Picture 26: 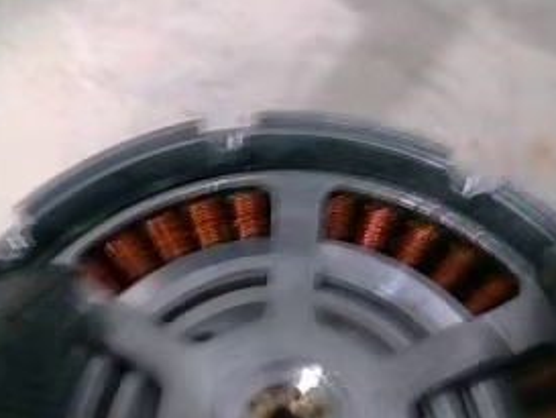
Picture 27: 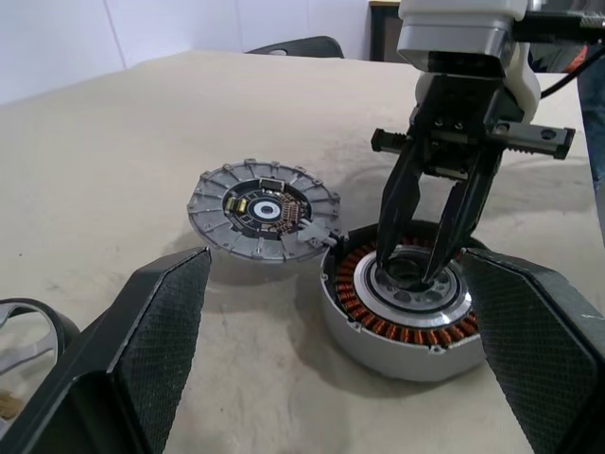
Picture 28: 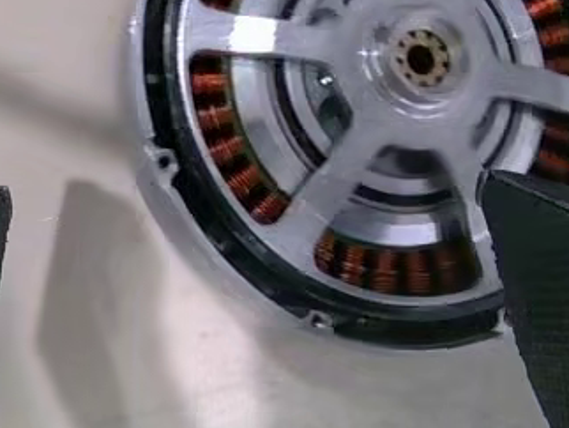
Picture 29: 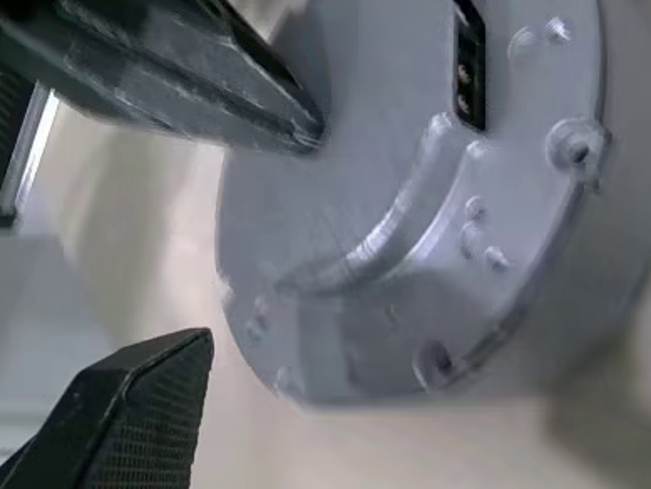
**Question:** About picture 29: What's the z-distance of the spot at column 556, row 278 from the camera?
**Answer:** Around 9.2cm.

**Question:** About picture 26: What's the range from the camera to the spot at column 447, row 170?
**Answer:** Around 11.2cm.

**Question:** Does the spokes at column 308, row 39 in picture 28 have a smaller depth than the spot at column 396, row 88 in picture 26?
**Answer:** Yes.

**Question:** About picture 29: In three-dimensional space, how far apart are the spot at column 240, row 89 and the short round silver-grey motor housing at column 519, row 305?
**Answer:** Around 5.9cm.

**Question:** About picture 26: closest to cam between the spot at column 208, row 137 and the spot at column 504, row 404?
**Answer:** The spot at column 504, row 404.

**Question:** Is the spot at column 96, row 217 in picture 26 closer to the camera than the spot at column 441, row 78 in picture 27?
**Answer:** Yes.

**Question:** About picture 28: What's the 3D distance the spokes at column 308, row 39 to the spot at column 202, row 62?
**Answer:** Around 1.9cm.

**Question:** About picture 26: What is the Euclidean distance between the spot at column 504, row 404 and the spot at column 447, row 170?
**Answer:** Around 3.4cm.

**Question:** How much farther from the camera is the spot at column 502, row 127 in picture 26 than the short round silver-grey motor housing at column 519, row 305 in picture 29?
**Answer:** 6.0cm.

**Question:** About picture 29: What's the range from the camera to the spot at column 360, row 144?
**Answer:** Around 10.9cm.

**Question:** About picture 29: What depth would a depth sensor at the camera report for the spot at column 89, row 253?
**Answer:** Around 28.2cm.

